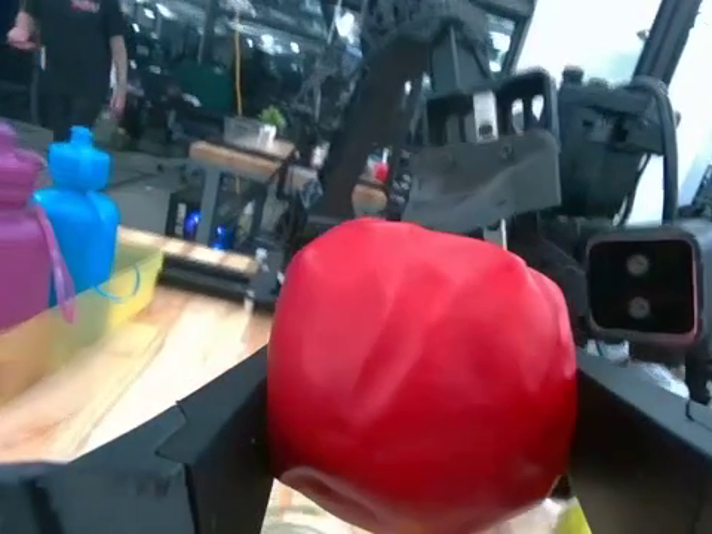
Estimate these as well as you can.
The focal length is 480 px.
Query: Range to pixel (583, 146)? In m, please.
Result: 0.250
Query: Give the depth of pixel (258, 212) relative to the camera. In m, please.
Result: 3.034
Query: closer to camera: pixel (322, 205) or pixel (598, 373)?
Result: pixel (598, 373)
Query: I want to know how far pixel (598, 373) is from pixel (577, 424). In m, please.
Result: 0.010
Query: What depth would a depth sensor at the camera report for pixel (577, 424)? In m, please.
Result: 0.084
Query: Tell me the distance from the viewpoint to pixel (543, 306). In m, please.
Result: 0.080
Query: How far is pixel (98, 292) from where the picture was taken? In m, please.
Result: 0.447
